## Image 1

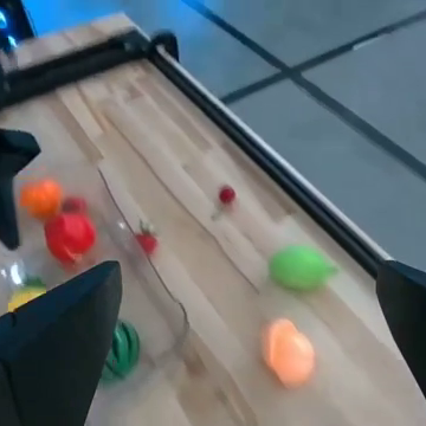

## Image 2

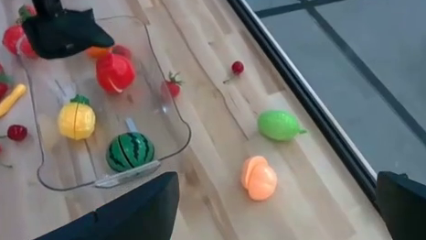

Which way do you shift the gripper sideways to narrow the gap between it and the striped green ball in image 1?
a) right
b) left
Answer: b
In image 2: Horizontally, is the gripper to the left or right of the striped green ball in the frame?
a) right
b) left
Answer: a
